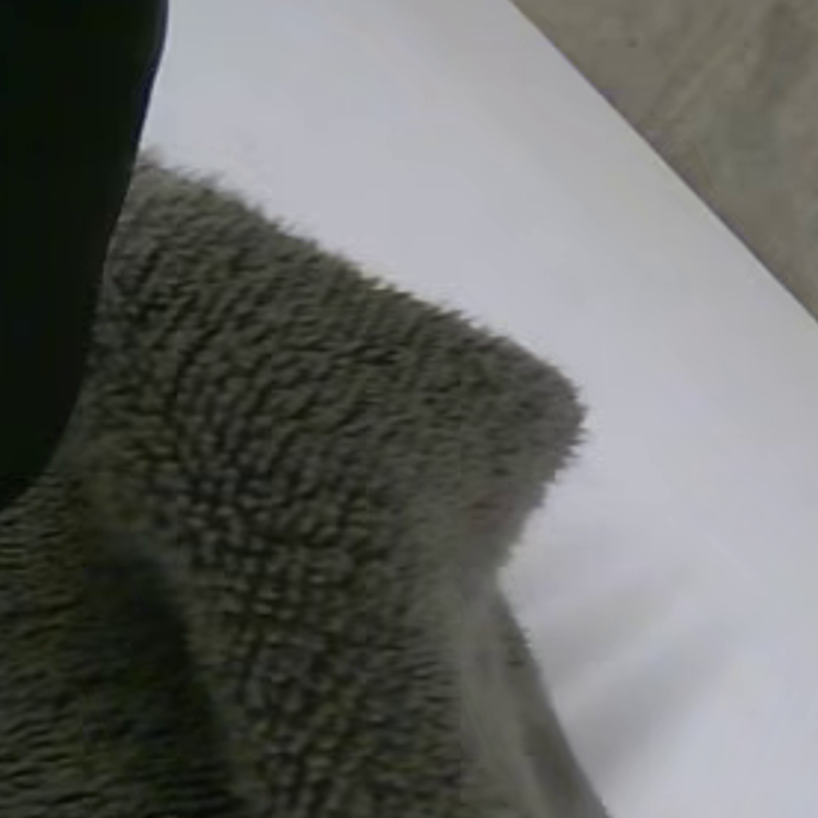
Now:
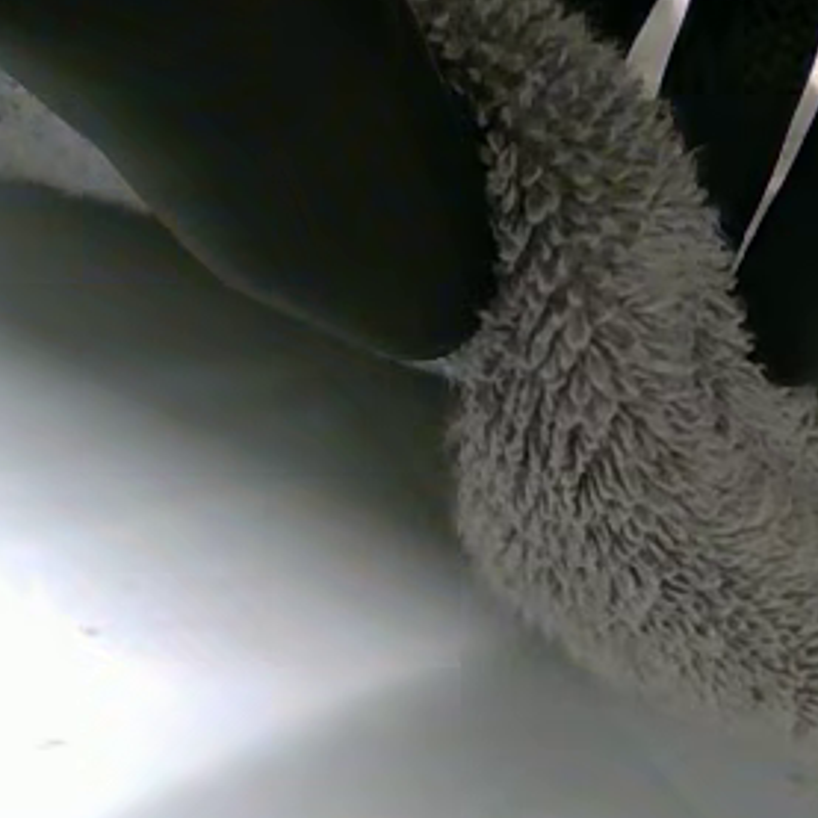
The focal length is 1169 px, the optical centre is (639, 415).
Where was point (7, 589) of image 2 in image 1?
out of view
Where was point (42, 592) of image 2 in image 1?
out of view
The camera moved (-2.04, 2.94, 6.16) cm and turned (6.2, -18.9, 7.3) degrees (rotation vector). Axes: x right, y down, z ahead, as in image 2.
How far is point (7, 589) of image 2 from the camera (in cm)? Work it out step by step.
Match in image 1: out of view, so can't triangulate
Depth ≈ 24.6 cm
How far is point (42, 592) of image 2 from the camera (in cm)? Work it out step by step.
Match in image 1: out of view, so can't triangulate
Depth ≈ 24.7 cm
